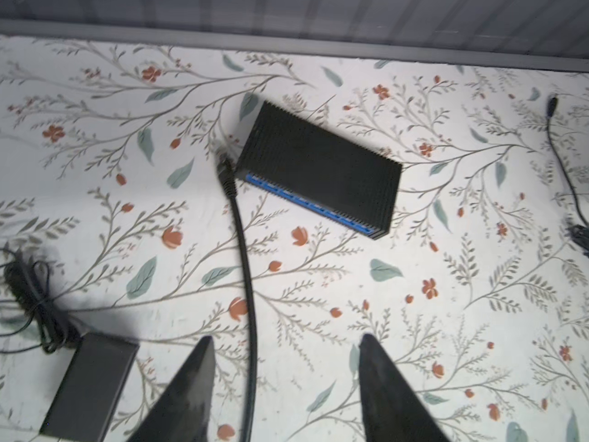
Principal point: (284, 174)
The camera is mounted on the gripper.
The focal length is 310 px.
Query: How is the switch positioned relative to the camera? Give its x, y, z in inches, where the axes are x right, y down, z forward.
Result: 1.1, -0.7, 10.6
